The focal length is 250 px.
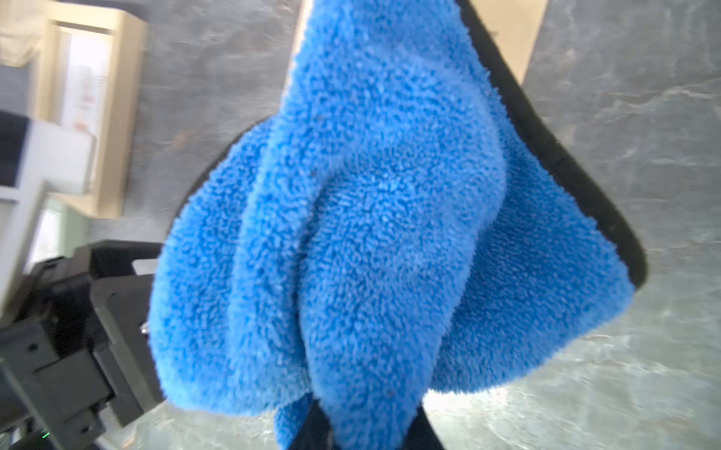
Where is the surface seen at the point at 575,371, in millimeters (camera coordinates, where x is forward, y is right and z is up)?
(145, 124, -80)

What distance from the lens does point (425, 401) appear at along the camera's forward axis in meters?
0.17

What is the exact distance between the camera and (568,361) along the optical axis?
146 millimetres

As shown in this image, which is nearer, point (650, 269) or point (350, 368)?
point (350, 368)

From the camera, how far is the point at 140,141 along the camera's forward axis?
262 mm

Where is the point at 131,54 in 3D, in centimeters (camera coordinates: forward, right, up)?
(25.0, -22.6, 15.6)

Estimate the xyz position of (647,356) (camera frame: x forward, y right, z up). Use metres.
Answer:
(0.134, 0.153, -0.066)

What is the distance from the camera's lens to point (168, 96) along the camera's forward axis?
0.25m

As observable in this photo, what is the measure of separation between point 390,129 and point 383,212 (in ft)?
0.06

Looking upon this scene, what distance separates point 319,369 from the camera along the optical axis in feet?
0.20

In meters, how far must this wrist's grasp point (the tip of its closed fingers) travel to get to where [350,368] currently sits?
0.04

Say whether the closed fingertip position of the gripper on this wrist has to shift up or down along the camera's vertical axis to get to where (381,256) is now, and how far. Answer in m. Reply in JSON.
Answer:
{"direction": "up", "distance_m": 0.043}

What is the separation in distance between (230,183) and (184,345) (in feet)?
0.14

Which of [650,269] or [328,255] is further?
[650,269]

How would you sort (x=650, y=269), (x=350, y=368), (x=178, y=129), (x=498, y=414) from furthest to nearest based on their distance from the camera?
(x=178, y=129)
(x=498, y=414)
(x=650, y=269)
(x=350, y=368)

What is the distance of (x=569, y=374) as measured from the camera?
0.478 ft

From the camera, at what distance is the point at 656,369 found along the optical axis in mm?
133

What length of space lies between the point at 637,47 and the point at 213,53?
296mm

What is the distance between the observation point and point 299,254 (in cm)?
6.3

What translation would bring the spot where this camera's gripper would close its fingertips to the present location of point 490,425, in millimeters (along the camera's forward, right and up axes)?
(66, 78, -70)

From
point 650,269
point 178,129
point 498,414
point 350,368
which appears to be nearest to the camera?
point 350,368

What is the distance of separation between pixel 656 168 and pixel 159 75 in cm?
38.7

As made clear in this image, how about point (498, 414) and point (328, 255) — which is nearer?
point (328, 255)

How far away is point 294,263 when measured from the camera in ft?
0.21

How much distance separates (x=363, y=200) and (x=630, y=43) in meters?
0.18

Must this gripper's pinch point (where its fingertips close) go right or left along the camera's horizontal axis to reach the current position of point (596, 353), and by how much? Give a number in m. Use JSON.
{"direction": "right", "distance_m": 0.128}
